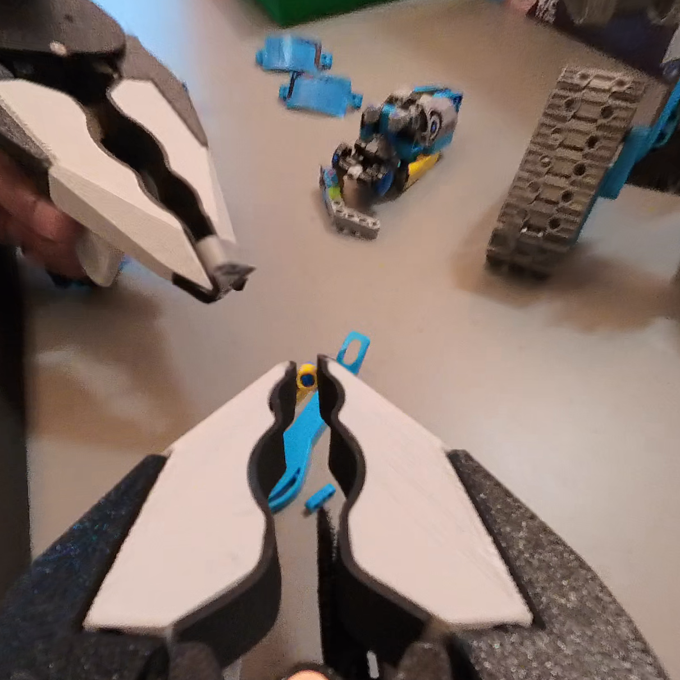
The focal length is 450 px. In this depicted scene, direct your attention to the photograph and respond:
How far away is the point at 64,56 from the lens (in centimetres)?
18.6

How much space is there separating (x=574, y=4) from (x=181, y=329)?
0.44 m

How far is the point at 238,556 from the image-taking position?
2.64 inches

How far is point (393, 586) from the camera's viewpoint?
0.06 meters

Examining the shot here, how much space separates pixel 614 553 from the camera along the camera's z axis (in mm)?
177

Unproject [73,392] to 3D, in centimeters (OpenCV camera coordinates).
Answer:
(-14.2, 3.0, 22.9)

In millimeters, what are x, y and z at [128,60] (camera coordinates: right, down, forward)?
(-91, -114, 207)

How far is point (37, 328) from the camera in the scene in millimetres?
258

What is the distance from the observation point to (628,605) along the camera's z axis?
16.4 cm

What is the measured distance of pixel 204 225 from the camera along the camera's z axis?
0.569 feet

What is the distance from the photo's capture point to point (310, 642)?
155mm

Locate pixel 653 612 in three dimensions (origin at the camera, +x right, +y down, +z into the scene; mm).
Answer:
(117, 104, 163)

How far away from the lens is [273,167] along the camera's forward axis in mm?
357
